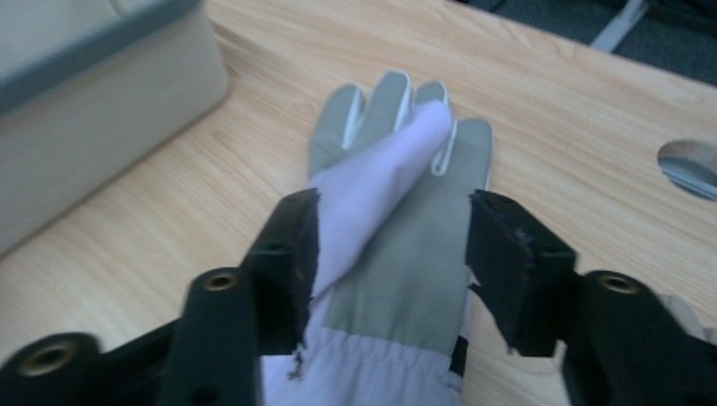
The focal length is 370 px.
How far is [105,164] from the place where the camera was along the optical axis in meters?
0.234

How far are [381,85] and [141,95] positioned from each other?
0.505ft

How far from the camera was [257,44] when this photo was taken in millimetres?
325

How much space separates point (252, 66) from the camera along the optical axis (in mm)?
307

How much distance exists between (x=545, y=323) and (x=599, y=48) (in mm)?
1448

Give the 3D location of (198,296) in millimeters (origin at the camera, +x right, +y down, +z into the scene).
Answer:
(-28, 16, 63)

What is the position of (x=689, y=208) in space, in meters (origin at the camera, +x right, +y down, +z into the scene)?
(0.192, 0.004, 0.211)

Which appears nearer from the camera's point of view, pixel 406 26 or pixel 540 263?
pixel 540 263

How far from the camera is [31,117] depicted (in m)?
0.186

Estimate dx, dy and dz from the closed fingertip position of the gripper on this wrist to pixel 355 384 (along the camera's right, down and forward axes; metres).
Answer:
(-0.010, 0.064, 0.030)

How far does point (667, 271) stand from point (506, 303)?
0.172 m

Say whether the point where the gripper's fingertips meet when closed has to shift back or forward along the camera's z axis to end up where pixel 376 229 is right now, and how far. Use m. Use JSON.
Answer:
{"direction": "forward", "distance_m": 0.063}

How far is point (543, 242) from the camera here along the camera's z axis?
0.240ft

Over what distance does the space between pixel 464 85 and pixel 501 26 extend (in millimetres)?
88

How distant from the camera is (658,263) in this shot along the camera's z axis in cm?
19.5

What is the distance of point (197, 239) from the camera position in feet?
0.717

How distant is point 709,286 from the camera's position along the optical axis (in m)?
0.187

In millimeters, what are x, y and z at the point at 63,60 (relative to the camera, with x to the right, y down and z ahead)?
(-148, -71, 183)

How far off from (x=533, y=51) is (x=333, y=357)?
285mm

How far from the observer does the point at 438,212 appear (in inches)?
7.61

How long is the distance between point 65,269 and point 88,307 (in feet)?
0.107

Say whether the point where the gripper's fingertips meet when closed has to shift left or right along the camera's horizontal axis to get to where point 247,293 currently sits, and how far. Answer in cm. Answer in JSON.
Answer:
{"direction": "left", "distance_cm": 2.8}

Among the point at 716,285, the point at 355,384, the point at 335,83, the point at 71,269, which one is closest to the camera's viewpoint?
the point at 355,384

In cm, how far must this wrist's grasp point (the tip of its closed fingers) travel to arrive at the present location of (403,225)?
7.6

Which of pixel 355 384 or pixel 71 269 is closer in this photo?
pixel 355 384

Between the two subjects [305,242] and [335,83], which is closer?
[305,242]

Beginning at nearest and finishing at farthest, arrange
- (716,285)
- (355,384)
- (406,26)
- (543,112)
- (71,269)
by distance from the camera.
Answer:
(355,384) < (716,285) < (71,269) < (543,112) < (406,26)
